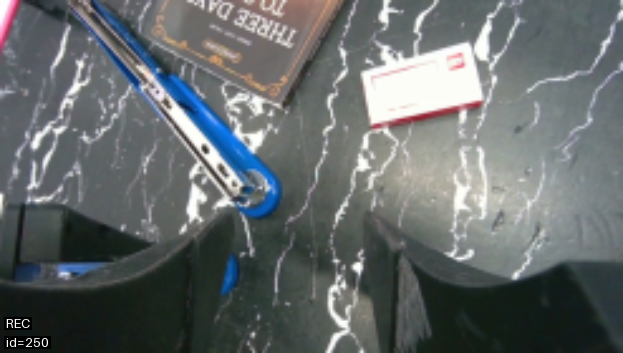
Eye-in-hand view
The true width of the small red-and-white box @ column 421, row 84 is 1.6 in.
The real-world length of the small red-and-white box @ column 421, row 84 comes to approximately 2.7 in.
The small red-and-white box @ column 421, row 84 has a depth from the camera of 8.0 in.
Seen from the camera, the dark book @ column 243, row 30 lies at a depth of 10.0 in.
